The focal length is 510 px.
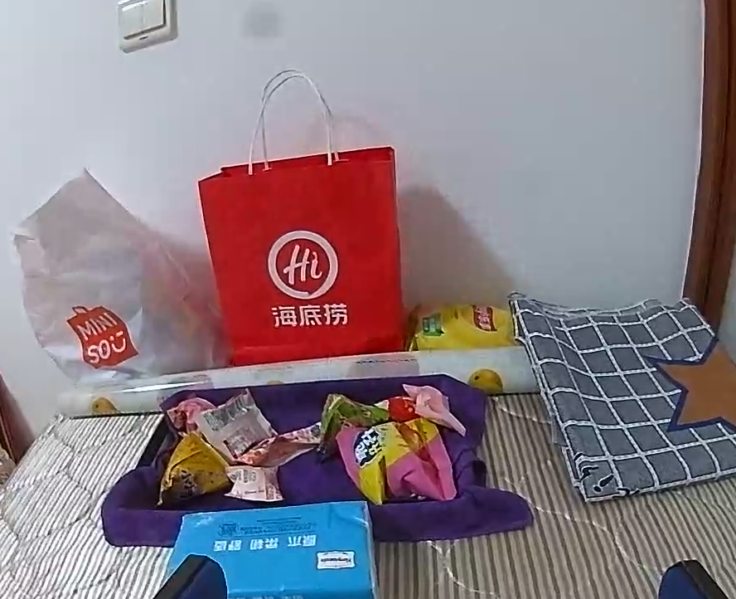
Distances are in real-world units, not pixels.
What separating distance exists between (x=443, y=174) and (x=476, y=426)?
350 mm

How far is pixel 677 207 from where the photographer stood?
67.0cm

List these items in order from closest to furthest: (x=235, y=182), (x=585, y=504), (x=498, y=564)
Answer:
1. (x=498, y=564)
2. (x=585, y=504)
3. (x=235, y=182)

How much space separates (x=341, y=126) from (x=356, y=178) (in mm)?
156

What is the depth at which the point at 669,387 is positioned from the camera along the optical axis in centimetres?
51.0

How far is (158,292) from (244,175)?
0.182 m

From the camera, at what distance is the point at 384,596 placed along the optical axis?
0.342 m

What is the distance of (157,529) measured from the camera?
0.400 meters

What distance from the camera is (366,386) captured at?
575 millimetres

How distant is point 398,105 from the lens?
2.143 ft

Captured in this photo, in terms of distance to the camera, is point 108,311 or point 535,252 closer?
point 108,311

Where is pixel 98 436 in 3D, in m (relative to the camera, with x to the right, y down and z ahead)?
(-0.359, 0.156, 0.586)

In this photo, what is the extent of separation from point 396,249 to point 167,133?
386 millimetres

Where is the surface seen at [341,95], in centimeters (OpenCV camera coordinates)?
(-4.2, -27.6, 65.1)

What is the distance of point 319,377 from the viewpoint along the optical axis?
587 mm

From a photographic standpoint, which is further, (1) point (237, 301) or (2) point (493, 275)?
(2) point (493, 275)

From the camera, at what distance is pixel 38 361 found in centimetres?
81.0

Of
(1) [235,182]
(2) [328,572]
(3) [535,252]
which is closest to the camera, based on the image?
(2) [328,572]

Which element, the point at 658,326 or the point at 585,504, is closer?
the point at 585,504

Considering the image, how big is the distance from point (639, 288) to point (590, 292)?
0.275 ft

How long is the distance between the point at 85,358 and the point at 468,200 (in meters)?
0.566

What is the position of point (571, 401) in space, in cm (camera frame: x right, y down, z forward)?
(20.3, 9.8, 47.5)

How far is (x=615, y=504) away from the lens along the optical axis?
15.73 inches
